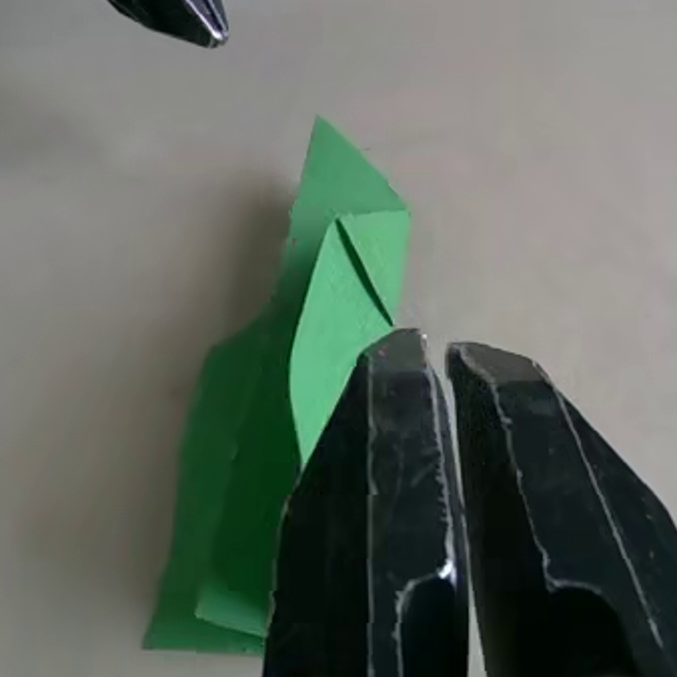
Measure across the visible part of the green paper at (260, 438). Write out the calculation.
Actual size: about 12.1 cm
Opposite edges: (175, 648), (372, 166)
Apparent size = sqrt((372 - 175)^2 + (648 - 166)^2) = 521 px
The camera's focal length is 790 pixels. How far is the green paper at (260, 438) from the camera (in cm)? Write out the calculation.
Depth = focal length * actual size / apparent size = 790 * 12.1 / 521 = 18.3 cm
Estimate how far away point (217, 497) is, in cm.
16.8
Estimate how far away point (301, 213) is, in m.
0.182
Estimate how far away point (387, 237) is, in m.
0.201
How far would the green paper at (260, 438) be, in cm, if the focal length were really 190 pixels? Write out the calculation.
Depth = focal length * actual size / apparent size = 190 * 12.1 / 521 = 4.4 cm
